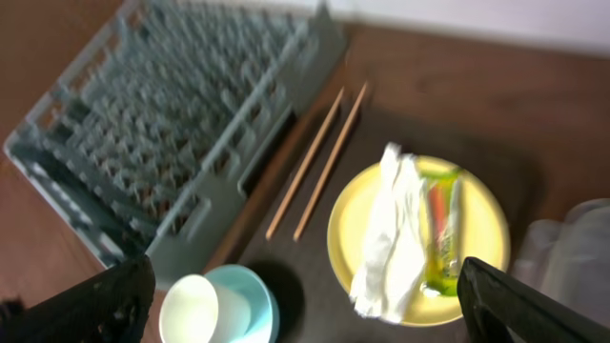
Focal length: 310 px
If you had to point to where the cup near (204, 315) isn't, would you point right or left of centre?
right

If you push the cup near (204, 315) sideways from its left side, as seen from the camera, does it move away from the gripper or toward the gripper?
toward the gripper

